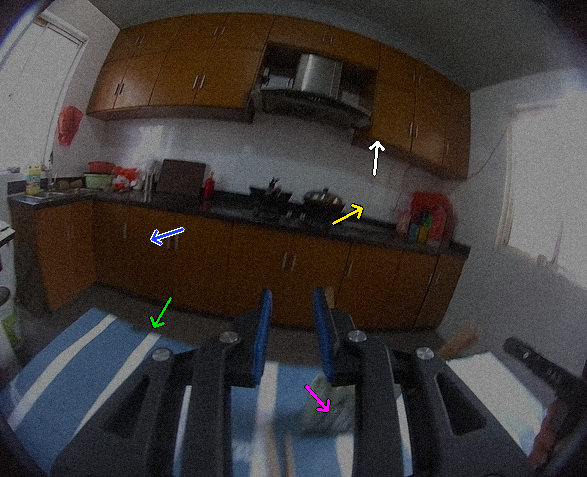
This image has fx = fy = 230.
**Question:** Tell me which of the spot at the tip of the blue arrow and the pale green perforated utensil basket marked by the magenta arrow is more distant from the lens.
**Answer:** the spot at the tip of the blue arrow

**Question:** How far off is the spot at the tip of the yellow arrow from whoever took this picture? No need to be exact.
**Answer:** 2.0 m

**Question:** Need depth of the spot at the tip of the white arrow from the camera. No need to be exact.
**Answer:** 1.5 m

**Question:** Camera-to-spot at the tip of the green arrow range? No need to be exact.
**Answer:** 1.2 m

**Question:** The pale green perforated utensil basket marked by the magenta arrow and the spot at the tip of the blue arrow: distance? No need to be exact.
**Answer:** 1.4 m

